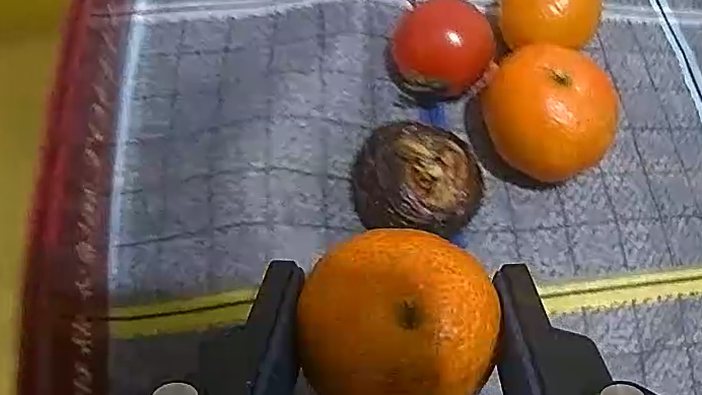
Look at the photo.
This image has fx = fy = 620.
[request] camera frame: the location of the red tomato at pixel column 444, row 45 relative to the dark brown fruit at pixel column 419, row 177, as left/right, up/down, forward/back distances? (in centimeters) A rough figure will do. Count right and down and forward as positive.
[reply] [1, -4, 2]
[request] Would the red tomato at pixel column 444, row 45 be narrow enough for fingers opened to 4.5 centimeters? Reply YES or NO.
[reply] YES
